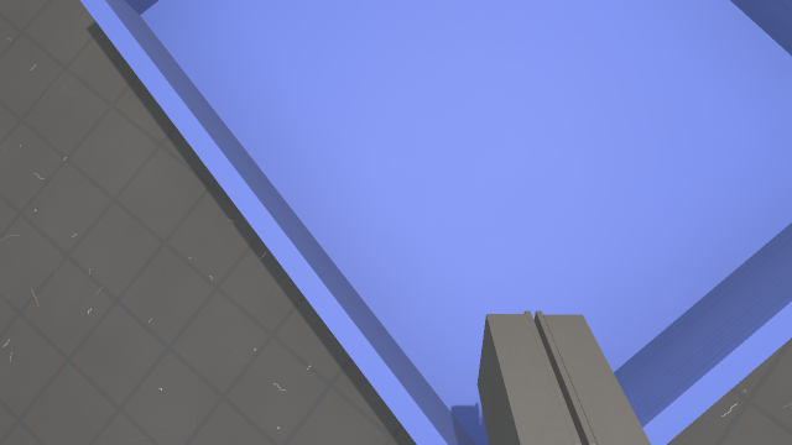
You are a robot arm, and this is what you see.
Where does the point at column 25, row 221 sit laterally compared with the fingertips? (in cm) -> Close to 20.4 cm to the left.
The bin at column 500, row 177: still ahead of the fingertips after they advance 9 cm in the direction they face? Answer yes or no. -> Yes.
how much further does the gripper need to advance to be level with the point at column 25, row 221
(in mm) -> Estimated 132 mm.
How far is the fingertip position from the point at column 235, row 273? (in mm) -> 156 mm, roughly.
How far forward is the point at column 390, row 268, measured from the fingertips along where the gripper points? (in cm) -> Around 10.0 cm forward.
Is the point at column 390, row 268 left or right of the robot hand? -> The answer is left.
